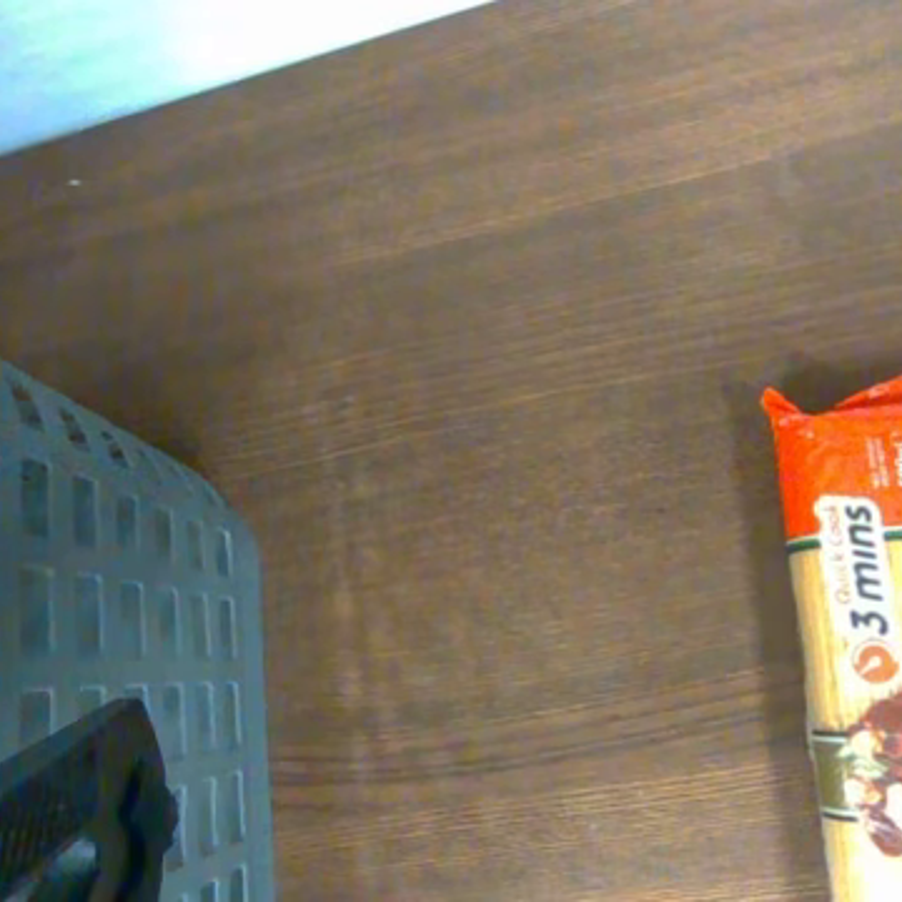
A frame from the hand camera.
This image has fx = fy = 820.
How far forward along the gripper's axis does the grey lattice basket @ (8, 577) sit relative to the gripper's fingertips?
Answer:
119 millimetres.
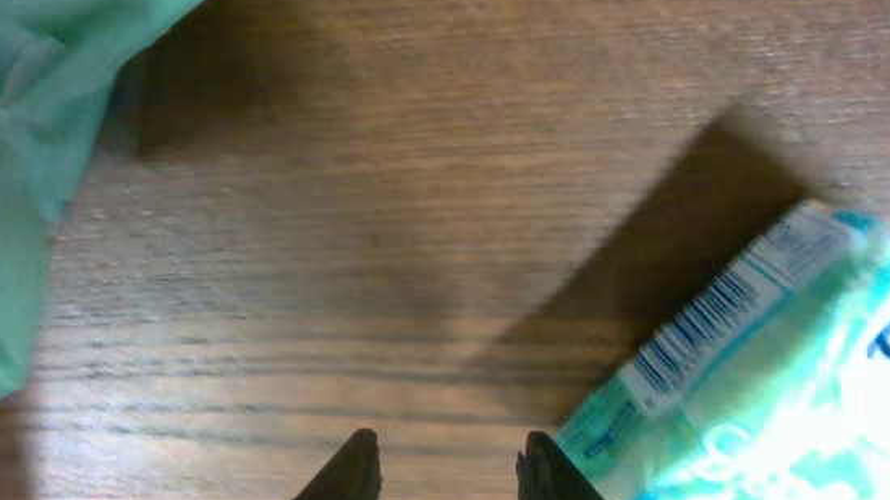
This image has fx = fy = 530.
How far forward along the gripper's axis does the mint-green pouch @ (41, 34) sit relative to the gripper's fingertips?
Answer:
6 millimetres.
